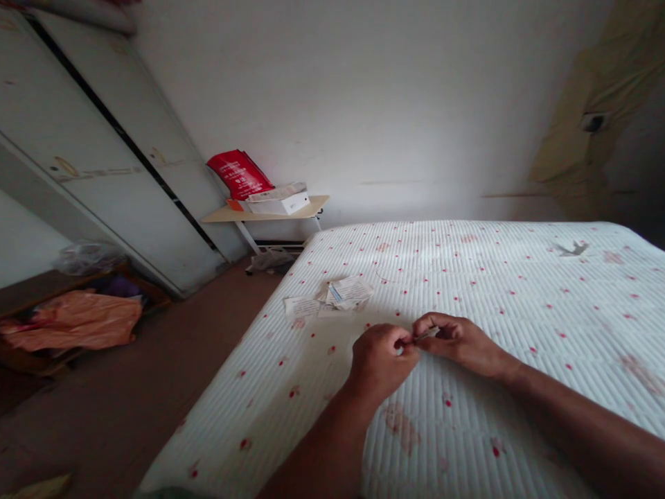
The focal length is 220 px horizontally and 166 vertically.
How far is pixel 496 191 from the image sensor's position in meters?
1.051

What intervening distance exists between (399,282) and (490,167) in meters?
1.016

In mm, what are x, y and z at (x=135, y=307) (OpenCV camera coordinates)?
(-1096, 427, 1300)

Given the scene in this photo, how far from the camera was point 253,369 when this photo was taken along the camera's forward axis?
0.364 m

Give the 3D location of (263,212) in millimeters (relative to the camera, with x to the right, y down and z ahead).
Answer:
(-416, -295, 1344)

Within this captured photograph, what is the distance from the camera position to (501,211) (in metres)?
1.109

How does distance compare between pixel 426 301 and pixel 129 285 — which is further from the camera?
pixel 129 285

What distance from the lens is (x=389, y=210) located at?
1.334 metres

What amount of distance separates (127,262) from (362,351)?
161.6 cm

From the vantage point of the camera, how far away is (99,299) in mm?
1203

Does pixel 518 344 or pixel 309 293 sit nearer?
pixel 518 344

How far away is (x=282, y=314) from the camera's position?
18.17 inches

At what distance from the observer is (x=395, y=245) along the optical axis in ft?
2.005

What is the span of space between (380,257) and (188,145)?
1.651 m

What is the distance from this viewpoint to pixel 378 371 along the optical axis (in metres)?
0.253

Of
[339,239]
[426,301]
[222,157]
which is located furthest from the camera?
[222,157]

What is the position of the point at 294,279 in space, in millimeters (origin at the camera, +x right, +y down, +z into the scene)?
(-95, 102, 561)

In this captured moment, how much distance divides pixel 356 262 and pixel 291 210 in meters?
0.819

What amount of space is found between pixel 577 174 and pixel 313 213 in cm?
130.0

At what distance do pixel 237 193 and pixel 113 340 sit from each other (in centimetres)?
123.0

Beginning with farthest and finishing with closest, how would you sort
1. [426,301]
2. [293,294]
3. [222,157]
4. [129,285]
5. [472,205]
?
1. [129,285]
2. [222,157]
3. [472,205]
4. [293,294]
5. [426,301]

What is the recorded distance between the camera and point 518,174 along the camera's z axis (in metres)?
0.982

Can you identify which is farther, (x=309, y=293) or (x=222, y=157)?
(x=222, y=157)
